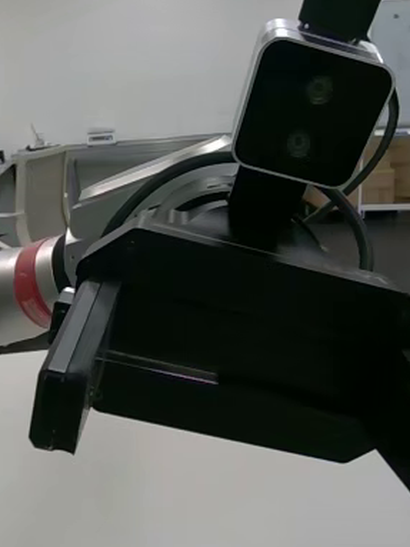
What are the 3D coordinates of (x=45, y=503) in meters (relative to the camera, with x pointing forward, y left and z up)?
(0.681, 0.202, -0.290)

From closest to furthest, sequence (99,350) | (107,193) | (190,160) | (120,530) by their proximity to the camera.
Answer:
1. (99,350)
2. (190,160)
3. (107,193)
4. (120,530)

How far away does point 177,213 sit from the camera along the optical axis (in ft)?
0.76

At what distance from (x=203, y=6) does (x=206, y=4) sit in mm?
24

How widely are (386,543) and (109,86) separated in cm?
443.1

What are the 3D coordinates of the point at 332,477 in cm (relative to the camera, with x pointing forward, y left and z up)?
(70.5, -16.3, -26.2)

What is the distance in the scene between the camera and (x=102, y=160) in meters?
4.63

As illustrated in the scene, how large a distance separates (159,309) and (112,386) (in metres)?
0.03

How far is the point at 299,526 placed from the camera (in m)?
0.63

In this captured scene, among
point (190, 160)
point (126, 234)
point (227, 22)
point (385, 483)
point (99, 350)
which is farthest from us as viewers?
point (227, 22)

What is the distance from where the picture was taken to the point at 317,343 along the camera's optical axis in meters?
0.19

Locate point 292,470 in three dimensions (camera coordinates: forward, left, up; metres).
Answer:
(0.724, -0.115, -0.260)

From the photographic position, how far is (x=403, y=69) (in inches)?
171.25

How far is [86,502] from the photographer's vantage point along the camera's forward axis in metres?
0.68

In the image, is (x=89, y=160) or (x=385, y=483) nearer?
(x=385, y=483)

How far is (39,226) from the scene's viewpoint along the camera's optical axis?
2956 mm

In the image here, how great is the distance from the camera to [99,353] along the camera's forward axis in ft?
0.45

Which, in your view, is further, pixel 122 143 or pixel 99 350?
pixel 122 143

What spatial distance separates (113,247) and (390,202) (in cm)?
499.5

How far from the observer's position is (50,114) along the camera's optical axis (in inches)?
178.88

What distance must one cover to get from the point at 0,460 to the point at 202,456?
0.29 meters

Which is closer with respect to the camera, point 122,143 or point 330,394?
point 330,394

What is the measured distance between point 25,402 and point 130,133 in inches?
156.33
